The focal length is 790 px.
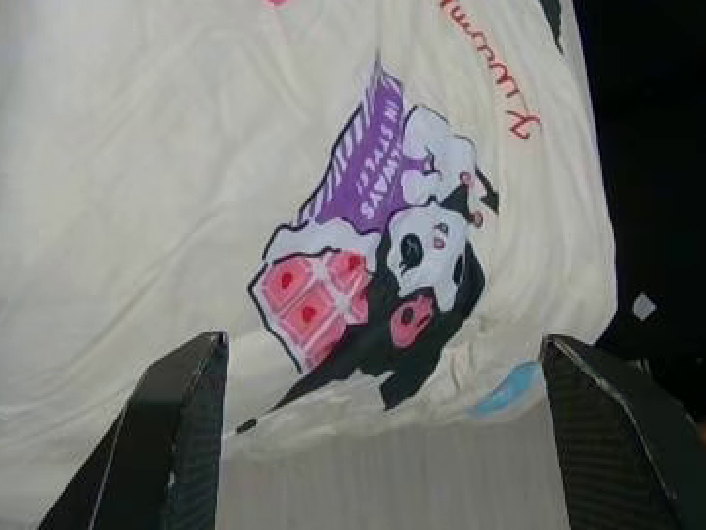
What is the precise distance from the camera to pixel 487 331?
55.5 centimetres

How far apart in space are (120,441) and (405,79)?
437 millimetres

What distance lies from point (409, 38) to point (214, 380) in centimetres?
44.7

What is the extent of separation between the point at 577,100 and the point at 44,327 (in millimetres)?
574

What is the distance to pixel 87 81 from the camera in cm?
29.4

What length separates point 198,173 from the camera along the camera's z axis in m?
0.331

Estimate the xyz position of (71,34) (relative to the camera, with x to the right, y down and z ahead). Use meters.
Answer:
(-0.108, -0.088, 0.294)

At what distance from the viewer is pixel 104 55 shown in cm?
30.2

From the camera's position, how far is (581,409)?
10.2cm

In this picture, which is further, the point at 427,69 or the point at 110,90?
the point at 427,69

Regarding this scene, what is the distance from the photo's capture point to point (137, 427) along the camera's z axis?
0.283 feet

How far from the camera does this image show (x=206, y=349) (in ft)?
0.346

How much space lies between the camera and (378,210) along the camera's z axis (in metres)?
0.435

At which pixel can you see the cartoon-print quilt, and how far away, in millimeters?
(264, 88), 382 millimeters

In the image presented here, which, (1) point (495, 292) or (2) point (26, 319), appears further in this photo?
(1) point (495, 292)

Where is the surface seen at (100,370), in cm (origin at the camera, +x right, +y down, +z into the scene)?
(-10.3, 4.3, 31.6)

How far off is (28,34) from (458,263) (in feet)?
0.978

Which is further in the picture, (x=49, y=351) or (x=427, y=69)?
(x=427, y=69)
